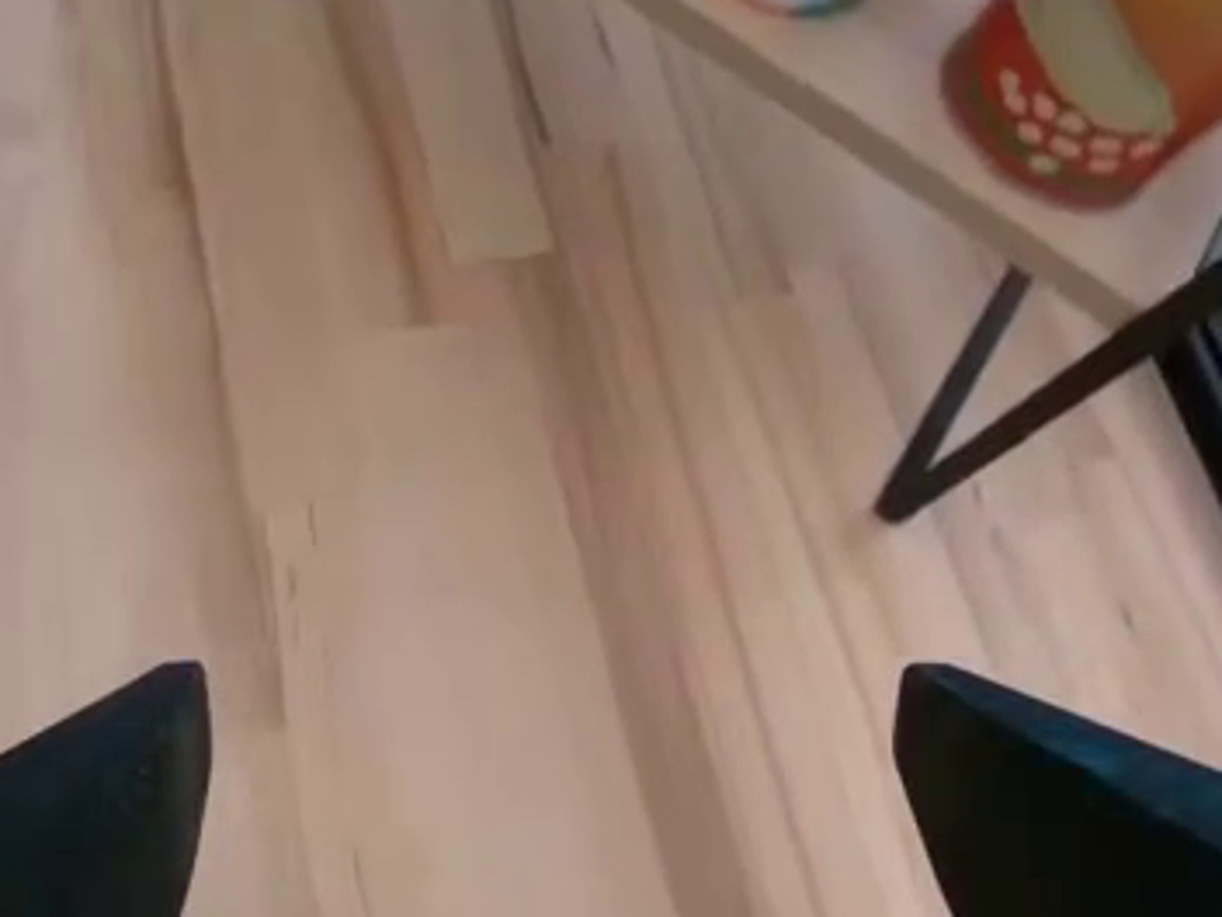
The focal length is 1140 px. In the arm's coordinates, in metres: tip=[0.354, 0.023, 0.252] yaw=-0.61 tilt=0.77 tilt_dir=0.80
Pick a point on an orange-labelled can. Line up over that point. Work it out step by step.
Orange-labelled can: pixel (1116, 22)
Spot straight below the gripper: (361, 898)
Error right in the picture: about 0.152 m
Error up in the picture: about 0.181 m
Picture right, in the arm's axes = (cos(yaw), sin(yaw)) = (cos(-0.61), sin(-0.61)) = (0.820, -0.573)
Picture up, in the arm's axes = (-sin(yaw), cos(yaw)) = (0.573, 0.820)
Move = error right * picture right + error up * picture up = 0.152 * (0.820, -0.573) + 0.181 * (0.573, 0.820) = (0.228, 0.061) m
New position = tip + move = (0.354, 0.023) + (0.228, 0.061) = (0.582, 0.084) m
Distance to move = sqrt(0.228^2 + 0.061^2) = 0.236 m
Already lined up (within 0.02 m)? 0.236 >= 0.02, so no
